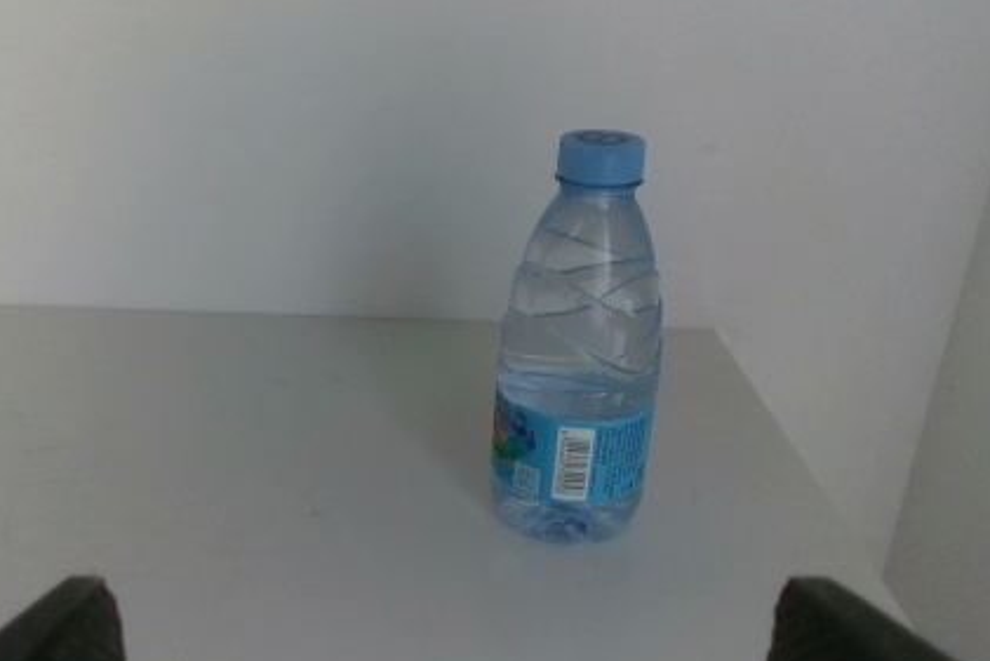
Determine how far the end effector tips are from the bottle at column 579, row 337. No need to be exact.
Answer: roughly 300 millimetres
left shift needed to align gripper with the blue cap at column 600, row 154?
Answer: nope
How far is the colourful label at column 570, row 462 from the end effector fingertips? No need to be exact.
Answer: roughly 314 millimetres
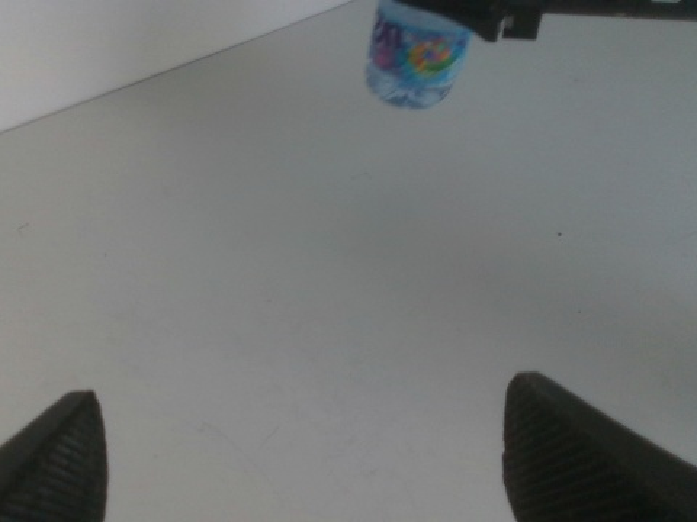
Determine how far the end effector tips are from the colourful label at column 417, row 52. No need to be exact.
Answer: roughly 339 millimetres
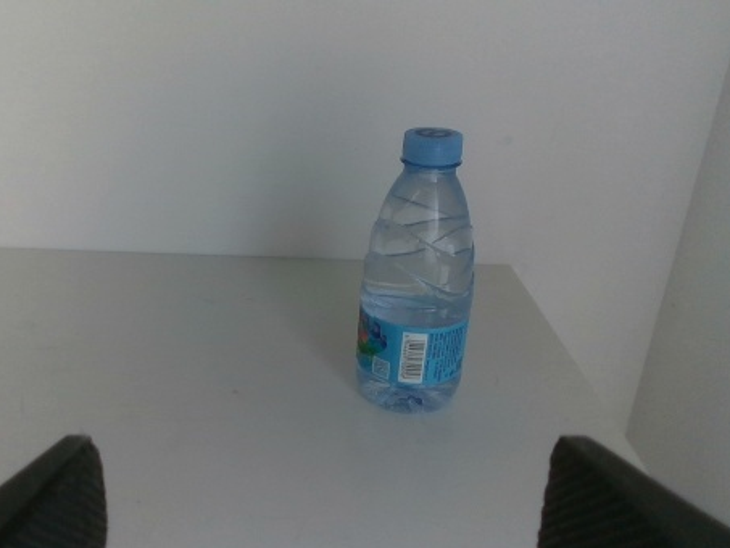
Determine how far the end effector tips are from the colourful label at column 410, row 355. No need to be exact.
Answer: roughly 312 millimetres
